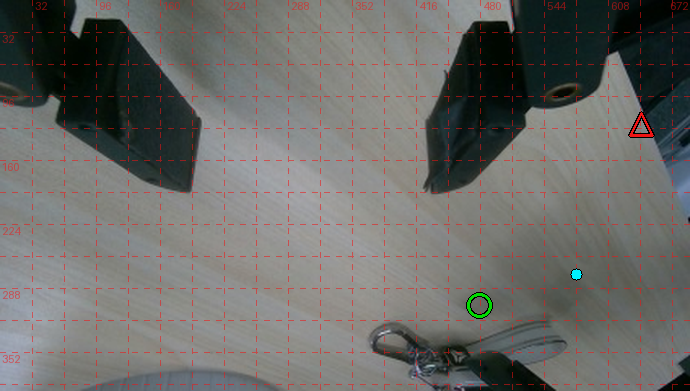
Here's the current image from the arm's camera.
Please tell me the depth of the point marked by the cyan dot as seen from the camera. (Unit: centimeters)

about 23.7 cm

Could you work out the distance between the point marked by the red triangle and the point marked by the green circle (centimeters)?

about 13.5 cm

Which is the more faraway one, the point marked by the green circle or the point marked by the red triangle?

the point marked by the green circle

